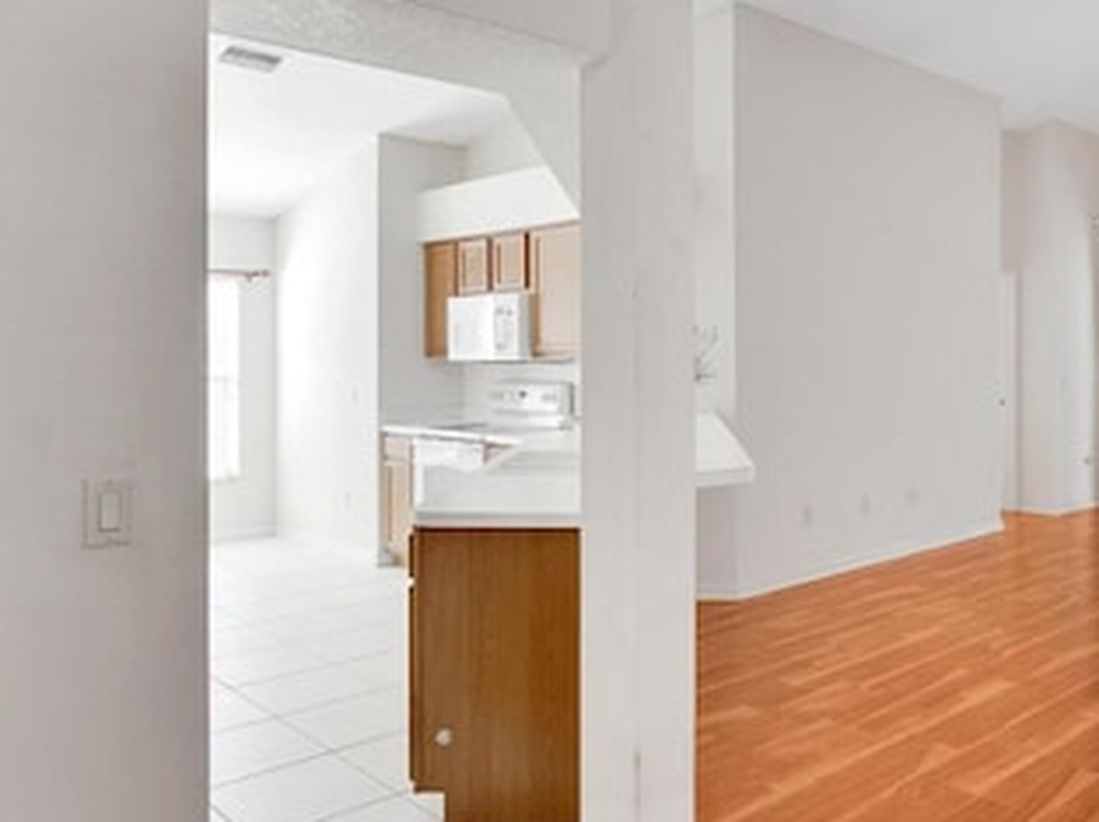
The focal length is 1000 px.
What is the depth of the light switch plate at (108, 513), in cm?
170.3
